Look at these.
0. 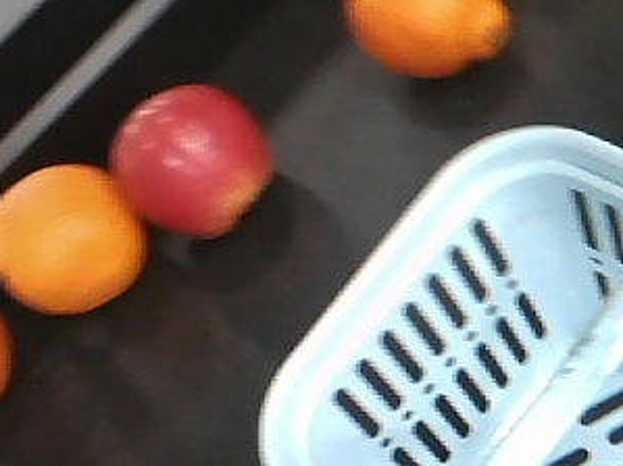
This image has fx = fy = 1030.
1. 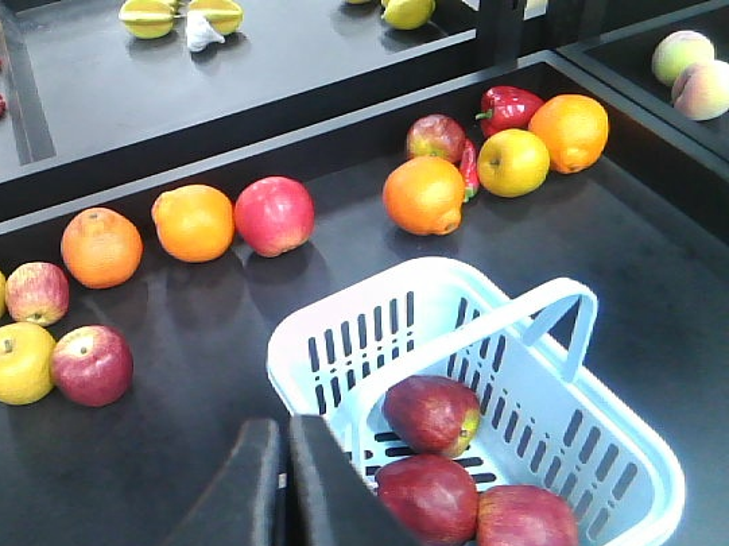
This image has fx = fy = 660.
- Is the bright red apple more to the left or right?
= left
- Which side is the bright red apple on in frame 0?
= left
